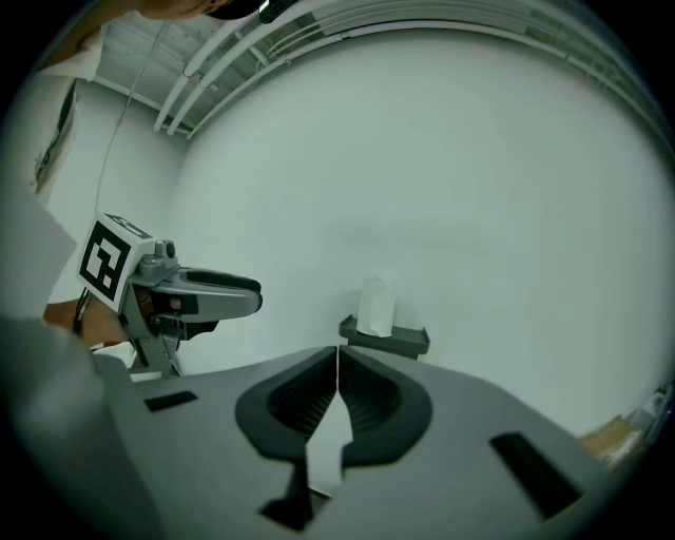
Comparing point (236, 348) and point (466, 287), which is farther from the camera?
point (236, 348)

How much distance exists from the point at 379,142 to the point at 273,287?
1.724ft

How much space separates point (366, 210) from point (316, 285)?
228mm

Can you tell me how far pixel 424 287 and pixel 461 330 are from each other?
127 mm

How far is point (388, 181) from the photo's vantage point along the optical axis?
35.8 cm

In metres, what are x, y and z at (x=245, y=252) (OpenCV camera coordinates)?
(-0.339, -0.054, 0.533)

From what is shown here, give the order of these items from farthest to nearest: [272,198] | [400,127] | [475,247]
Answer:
[272,198] → [400,127] → [475,247]

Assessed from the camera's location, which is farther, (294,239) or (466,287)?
(294,239)

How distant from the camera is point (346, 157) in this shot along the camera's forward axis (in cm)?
40.5

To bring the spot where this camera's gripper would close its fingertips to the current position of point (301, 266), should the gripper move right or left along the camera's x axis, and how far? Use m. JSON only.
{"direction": "left", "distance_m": 0.096}

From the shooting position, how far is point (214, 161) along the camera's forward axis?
76.0 cm

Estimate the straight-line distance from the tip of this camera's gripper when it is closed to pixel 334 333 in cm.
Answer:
30.2

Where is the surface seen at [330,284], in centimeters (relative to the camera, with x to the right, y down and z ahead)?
(-1.9, 4.2, 39.8)

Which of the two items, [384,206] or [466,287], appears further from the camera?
[384,206]

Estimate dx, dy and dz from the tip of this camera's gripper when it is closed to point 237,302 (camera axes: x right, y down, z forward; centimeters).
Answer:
(-8.0, -2.3, 1.7)

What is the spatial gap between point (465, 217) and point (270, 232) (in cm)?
54.0

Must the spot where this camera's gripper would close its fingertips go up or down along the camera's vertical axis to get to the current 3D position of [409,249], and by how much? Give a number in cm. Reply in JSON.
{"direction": "up", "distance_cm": 9.3}

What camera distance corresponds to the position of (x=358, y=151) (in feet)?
1.289

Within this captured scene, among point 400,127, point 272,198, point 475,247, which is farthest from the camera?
point 272,198

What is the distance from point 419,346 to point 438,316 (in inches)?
4.28

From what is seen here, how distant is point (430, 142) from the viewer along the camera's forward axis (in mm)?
319

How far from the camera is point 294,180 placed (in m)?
0.468

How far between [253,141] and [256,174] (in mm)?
245

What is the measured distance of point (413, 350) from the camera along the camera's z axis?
0.234 metres

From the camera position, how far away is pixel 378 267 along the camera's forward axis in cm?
35.7

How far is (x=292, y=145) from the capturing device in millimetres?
490

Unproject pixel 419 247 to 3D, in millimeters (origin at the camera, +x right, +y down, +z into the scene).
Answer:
(178, -44, 326)
